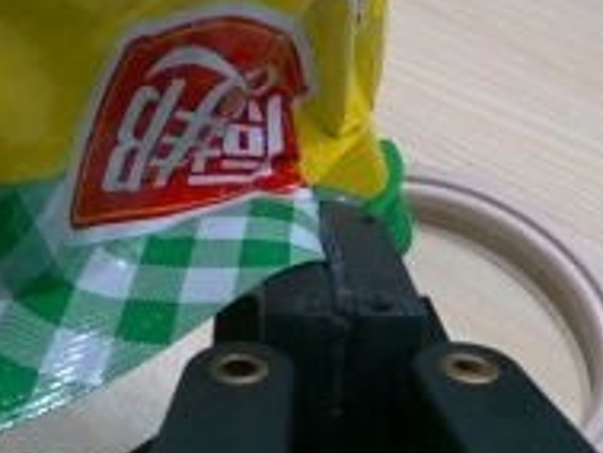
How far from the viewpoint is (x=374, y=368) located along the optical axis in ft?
0.261

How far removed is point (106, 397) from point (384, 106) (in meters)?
0.198

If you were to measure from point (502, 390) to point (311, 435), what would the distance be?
0.023m

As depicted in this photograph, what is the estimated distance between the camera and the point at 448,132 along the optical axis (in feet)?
1.091

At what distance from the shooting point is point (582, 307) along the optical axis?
0.453 ft

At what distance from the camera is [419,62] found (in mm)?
375

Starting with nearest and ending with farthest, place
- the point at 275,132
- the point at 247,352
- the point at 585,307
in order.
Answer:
the point at 247,352 → the point at 275,132 → the point at 585,307

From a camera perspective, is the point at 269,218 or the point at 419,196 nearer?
the point at 269,218

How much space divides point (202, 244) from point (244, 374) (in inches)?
0.86

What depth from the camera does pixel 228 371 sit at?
0.237ft

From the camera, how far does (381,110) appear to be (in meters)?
0.337

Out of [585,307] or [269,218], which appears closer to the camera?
[269,218]

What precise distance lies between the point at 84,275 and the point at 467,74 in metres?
0.325

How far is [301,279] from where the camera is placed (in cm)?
8.6

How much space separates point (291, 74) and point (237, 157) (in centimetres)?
2.9

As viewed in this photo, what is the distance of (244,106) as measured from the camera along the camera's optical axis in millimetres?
110

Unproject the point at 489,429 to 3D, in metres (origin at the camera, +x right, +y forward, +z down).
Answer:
(0.017, 0.064, 0.018)

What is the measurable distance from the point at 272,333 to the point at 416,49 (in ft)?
1.082

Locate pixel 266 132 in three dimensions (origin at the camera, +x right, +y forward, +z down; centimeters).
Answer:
(-0.5, 9.6, -1.3)

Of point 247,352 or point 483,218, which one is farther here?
point 483,218

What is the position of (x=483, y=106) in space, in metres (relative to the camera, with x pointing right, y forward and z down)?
(0.090, 0.353, -0.060)

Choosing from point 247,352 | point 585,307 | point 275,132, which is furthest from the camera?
point 585,307

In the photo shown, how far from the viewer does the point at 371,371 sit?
8.0cm
